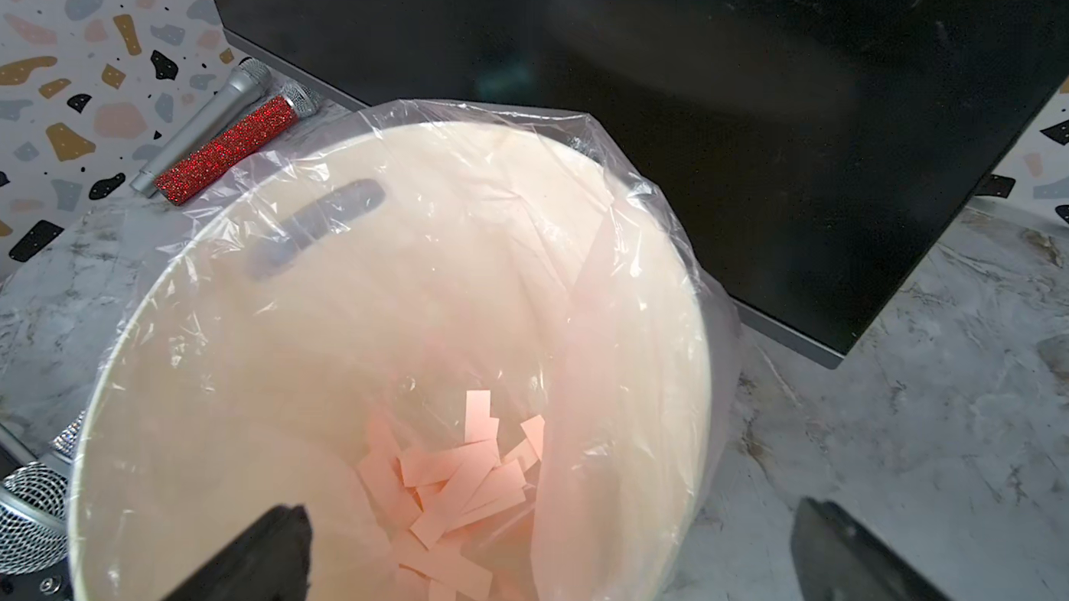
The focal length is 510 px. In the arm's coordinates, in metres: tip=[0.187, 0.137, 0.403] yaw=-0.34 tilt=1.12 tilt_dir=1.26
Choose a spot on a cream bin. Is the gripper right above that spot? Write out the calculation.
Cream bin: at (94, 415)
Going straight down, the gripper lands at: (574, 591)
Gap right in the picture ≈ -0.191 m
Gap up in the picture ≈ 0.052 m
Picture right, in the arm's axes = (cos(yaw), sin(yaw)) = (cos(-0.34), sin(-0.34)) = (0.943, -0.333)
Picture up, in the arm's axes = (-sin(yaw), cos(yaw)) = (0.333, 0.943)
Move = gap right × picture right + gap up × picture up = -0.191 × (0.943, -0.333) + 0.052 × (0.333, 0.943) = (-0.163, 0.113) m
Goal = tip + move = (0.187, 0.137) + (-0.163, 0.113) = (0.024, 0.250) m
Length of the move = √((-0.163)² + 0.113²) = 0.198 m
Lined up (within 0.02 m)? 0.198 ≥ 0.02, so no
